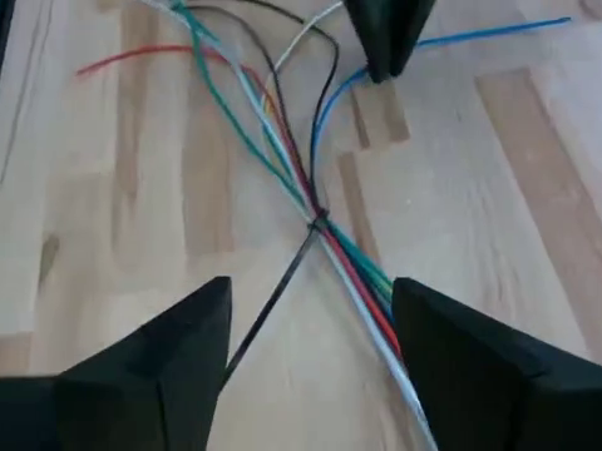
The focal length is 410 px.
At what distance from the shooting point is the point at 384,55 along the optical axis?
227 mm

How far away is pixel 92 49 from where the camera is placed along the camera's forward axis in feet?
0.951

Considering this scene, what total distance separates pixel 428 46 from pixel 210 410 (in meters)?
0.247

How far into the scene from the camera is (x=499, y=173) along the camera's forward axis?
0.215 meters

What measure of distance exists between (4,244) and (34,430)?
0.252m

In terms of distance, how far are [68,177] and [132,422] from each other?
24.2cm

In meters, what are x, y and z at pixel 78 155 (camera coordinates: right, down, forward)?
(-0.143, -0.045, 0.251)

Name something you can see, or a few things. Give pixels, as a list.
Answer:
- cables [307, 188]

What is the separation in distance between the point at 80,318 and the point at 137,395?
18.8 centimetres

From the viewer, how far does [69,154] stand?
0.253 m

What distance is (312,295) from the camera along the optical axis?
0.654 ft

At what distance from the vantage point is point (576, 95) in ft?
0.750

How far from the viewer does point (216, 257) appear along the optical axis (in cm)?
21.3

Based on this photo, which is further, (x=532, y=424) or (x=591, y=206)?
(x=591, y=206)

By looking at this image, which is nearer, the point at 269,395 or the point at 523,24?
the point at 269,395

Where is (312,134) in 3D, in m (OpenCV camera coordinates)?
(0.006, -0.053, 0.237)

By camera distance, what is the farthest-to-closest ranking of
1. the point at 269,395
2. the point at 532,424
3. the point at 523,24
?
the point at 523,24 > the point at 269,395 > the point at 532,424

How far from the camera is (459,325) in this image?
77 mm
